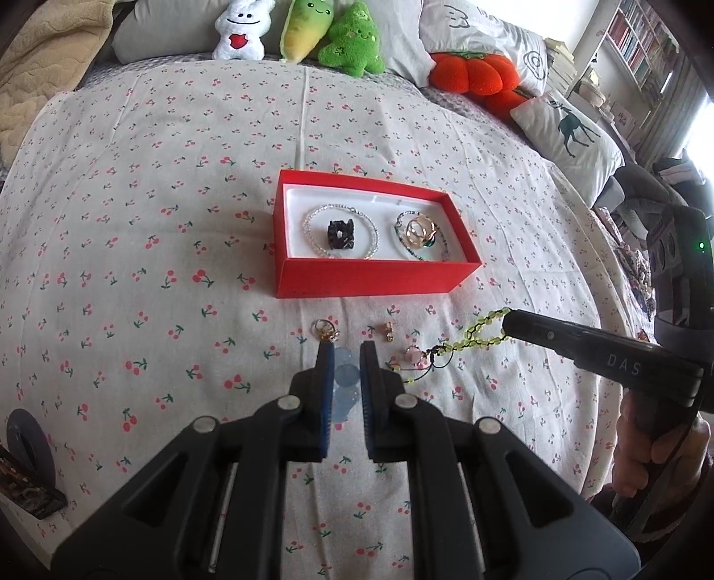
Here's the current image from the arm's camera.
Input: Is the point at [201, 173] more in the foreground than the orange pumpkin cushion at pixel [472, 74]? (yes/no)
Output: yes
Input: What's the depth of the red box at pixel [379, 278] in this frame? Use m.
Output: approx. 0.218 m
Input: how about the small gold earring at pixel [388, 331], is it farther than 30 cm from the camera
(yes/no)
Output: no
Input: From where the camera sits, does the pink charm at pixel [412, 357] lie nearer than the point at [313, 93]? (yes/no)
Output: yes
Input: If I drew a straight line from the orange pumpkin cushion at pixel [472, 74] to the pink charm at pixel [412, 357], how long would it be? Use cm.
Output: approx. 84.3 cm
